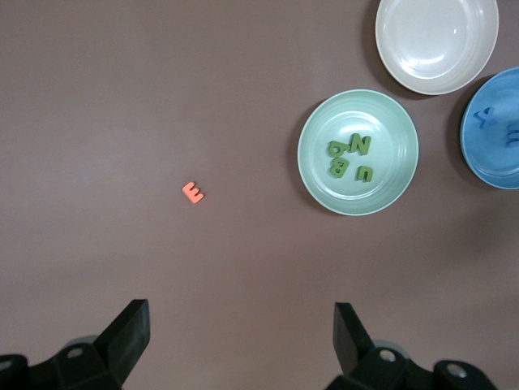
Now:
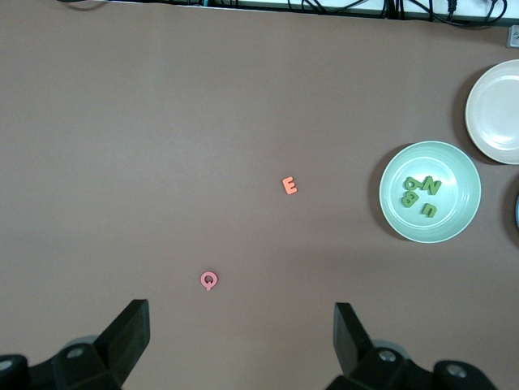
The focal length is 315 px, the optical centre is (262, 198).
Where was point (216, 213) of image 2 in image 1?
[115, 250]
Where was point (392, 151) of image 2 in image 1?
[304, 115]
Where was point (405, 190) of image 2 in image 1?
[331, 158]
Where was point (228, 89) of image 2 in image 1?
[76, 95]
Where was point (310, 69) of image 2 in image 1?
[172, 40]
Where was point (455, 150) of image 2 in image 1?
[376, 95]
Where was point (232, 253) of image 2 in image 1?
[151, 290]
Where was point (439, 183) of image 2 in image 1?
[368, 138]
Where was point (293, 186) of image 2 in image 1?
[198, 192]
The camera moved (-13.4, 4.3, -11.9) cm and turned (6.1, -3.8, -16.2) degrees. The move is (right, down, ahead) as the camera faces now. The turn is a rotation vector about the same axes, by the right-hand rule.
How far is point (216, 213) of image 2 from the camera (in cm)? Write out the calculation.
Same point in image 1: (115, 250)
Lens distortion: small
With the camera's turn undone = (115, 250) rotated by (-6.1, 3.8, 16.2) degrees = (124, 243)
Disparity in x = 124 - 216 = -92 px
Pixels from centre = 124 - 262 = -138 px
Depth = (focal length * move right - pixels from centre * move ahead) / disparity = (315 * (-13.4) - (-138) * (-11.9)) / (-92) = (-4221 - 1642.2) / (-92) = -5863.2 / (-92) = 63.7 cm
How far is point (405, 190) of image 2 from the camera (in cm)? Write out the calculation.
Same point in image 1: (331, 158)
Lens distortion: small
With the camera's turn undone = (331, 158) rotated by (-6.1, 3.8, 16.2) degrees = (356, 215)
Disparity in x = 356 - 405 = -49 px
Pixels from centre = 356 - 262 = 94 px
Depth = (focal length * move right - pixels from centre * move ahead) / disparity = (315 * (-13.4) - 94 * (-11.9)) / (-49) = (-4221 - (-1118.6)) / (-49) = -3102.4 / (-49) = 63.3 cm
